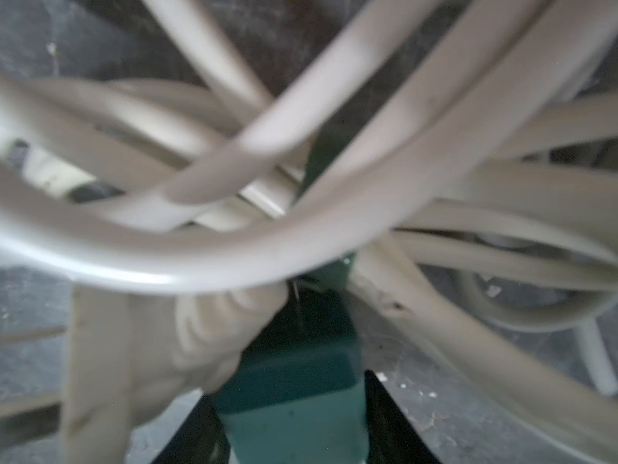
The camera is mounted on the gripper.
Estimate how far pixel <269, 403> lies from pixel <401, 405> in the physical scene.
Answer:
2.6 inches.
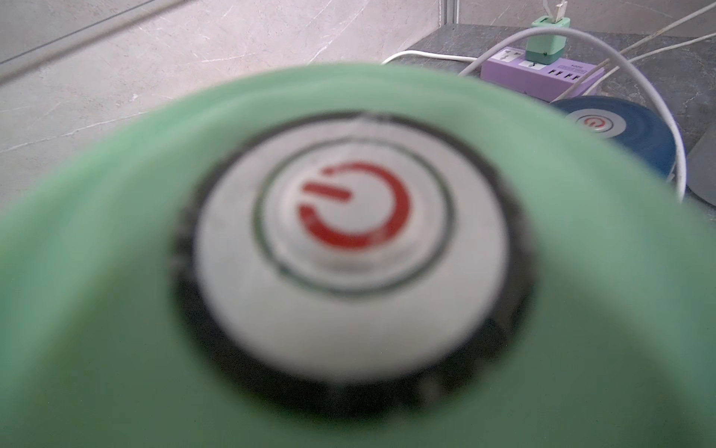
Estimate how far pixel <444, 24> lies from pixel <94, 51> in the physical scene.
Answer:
28.2 inches.
